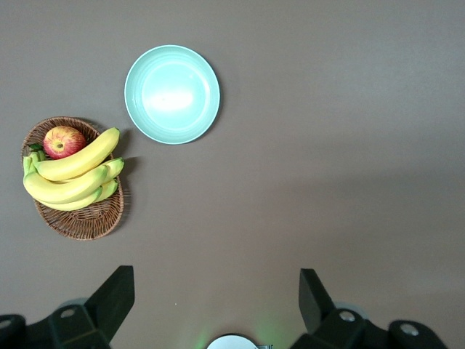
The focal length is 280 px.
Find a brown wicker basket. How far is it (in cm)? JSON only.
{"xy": [92, 222], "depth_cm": 65.8}
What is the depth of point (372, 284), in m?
0.683
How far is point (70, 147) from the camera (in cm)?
56.4
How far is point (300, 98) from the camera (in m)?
0.598
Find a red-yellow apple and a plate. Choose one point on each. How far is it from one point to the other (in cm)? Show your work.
Red-yellow apple: pixel (63, 141), depth ≈ 55.9 cm
Plate: pixel (171, 87), depth ≈ 59.5 cm
Offset in the image plane ≈ 24.0 cm
Depth offset = 59.5 - 55.9 = 3.6 cm
Straight-line distance = sqrt(offset in the image plane^2 + depth offset^2) = sqrt(24.0^2 + 3.6^2) = 24.3 cm
